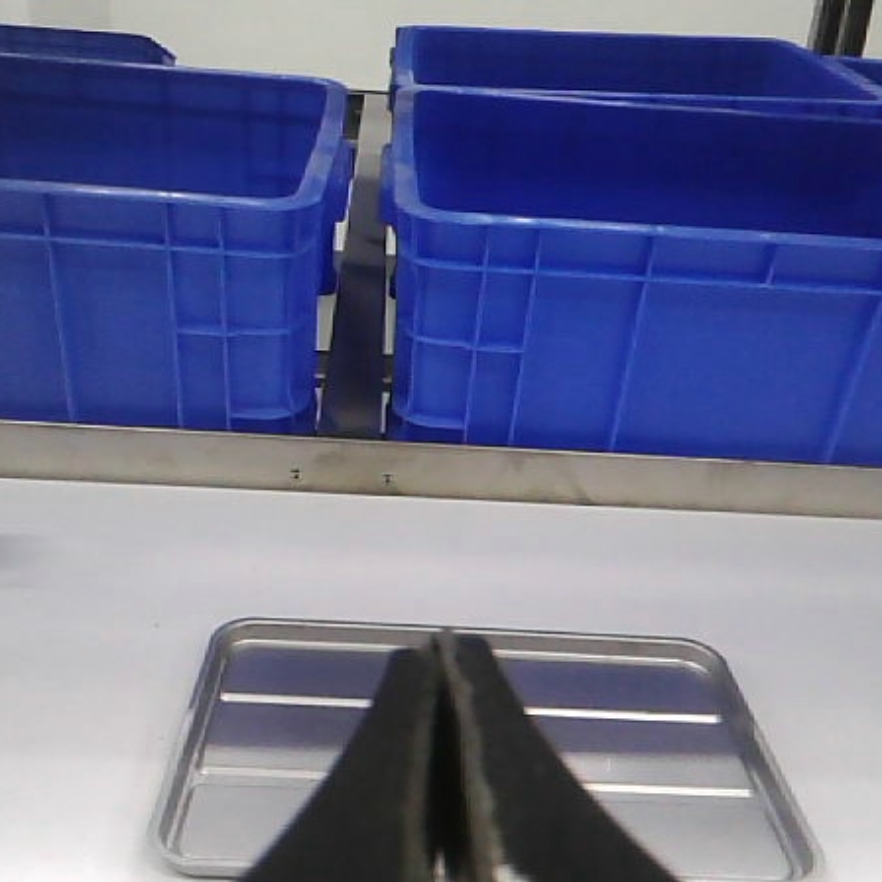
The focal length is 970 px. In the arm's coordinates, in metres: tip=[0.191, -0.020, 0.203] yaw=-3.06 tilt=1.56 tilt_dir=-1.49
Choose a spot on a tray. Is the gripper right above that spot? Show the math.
Tray: pixel (650, 719)
Going straight down, the gripper lands: below the picture
Error right in the picture ≈ 0.108 m
Error up in the picture ≈ 0.254 m
Picture right, in the arm's axes = (cos(yaw), sin(yaw)) = (cos(-3.06), sin(-3.06)) = (-0.997, -0.082)
Picture up, in the arm's axes = (-sin(yaw), cos(yaw)) = (0.082, -0.997)
Move = error right × picture right + error up × picture up = 0.108 × (-0.997, -0.082) + 0.254 × (0.082, -0.997) = (-0.087, -0.262) m
Goal = tip + move = (0.191, -0.020) + (-0.087, -0.262) = (0.104, -0.282) m
Distance to move = √((-0.087)² + (-0.262)²) = 0.276 m
Lined up (within 0.02 m)? 0.276 ≥ 0.02, so no
